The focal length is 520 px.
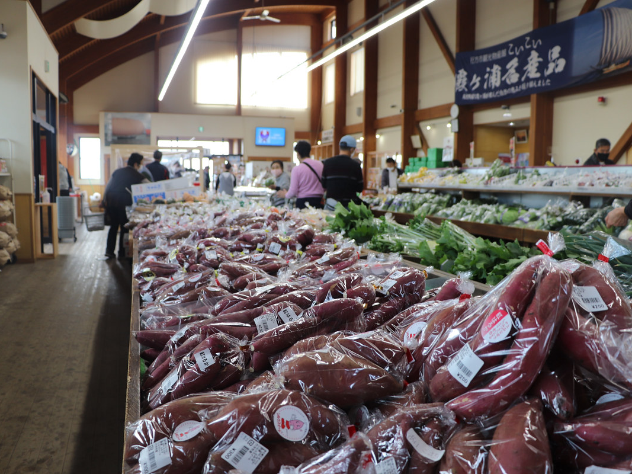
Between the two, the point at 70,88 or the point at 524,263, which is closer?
the point at 524,263

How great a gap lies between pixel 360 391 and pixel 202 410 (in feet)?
1.01

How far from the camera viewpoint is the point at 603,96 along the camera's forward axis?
25.8 ft

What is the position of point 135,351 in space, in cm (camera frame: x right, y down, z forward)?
(-52, 33, 151)

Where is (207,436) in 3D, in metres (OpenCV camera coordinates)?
(-0.19, 0.34, 0.90)

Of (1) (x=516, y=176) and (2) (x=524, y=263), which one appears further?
(1) (x=516, y=176)

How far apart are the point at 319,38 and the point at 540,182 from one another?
13847mm

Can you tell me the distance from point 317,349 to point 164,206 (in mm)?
5298

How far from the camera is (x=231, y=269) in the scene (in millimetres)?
2090

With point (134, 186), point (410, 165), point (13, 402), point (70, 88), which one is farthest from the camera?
point (70, 88)

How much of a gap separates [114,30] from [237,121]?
19.1 ft

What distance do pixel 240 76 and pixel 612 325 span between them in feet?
57.6

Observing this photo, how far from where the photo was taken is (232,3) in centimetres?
1515

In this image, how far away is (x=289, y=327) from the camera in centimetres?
124

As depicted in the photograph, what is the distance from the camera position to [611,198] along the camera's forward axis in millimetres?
4787

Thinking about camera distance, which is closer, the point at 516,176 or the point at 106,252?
the point at 516,176

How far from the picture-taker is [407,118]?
1298 centimetres

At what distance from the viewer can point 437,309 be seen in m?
1.19

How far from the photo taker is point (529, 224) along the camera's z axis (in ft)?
16.9

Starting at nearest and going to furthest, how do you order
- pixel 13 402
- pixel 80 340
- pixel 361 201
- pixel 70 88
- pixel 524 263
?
pixel 524 263
pixel 13 402
pixel 80 340
pixel 361 201
pixel 70 88

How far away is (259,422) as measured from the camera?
0.87 meters

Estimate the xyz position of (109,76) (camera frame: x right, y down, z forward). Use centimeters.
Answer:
(-650, -504, 1646)

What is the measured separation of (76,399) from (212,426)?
2.29 meters
